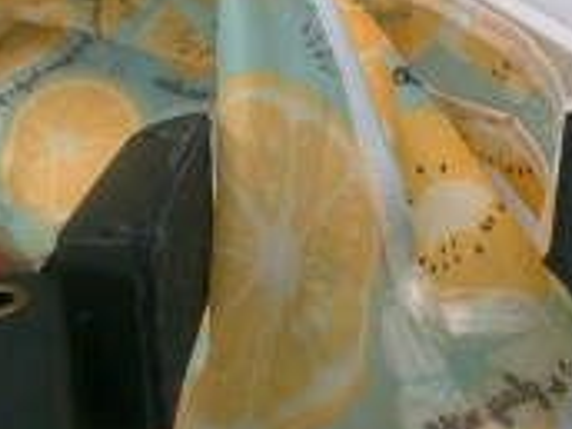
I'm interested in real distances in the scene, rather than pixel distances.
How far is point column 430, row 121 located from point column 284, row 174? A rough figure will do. 2 inches.
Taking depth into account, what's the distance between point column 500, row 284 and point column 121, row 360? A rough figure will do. 3 inches.
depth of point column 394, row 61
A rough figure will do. 6 inches.
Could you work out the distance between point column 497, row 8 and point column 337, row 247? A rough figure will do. 3 inches.
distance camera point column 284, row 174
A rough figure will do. 4 inches.
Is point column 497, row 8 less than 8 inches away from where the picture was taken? Yep.
